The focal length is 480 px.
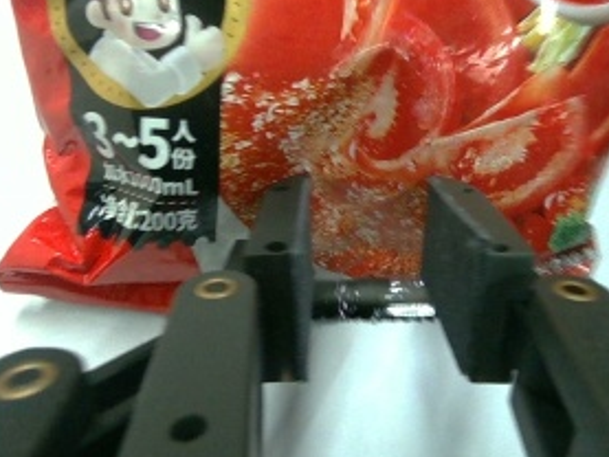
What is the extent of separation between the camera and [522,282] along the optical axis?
0.074 m

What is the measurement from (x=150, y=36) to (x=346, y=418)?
0.096 metres

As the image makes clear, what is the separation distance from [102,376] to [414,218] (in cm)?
6.8

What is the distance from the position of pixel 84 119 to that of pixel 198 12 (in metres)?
0.034

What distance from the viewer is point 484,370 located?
81 millimetres

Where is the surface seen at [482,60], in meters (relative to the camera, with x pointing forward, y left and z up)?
(0.102, -0.039, 0.037)

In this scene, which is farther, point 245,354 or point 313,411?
point 313,411

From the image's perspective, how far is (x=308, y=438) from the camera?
111mm

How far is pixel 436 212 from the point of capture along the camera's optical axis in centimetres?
9.4

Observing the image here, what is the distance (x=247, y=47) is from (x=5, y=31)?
0.126 m

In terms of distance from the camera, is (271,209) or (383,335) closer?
(271,209)

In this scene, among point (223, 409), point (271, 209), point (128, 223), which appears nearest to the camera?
point (223, 409)

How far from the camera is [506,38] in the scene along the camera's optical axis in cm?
10.3

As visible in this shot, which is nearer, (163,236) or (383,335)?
(163,236)

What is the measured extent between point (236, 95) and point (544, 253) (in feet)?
0.251

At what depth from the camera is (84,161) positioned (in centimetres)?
11.3

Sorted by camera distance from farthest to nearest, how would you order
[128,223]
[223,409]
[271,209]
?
1. [128,223]
2. [271,209]
3. [223,409]

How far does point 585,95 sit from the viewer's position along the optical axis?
4.20 inches

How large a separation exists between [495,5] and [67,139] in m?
0.098

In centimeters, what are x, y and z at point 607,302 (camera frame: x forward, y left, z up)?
(6.8, -4.5, -1.1)

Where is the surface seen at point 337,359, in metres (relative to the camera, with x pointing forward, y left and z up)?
(0.122, -0.009, -0.034)

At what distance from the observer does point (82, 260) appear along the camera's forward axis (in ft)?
0.382

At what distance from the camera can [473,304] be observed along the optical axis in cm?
7.7
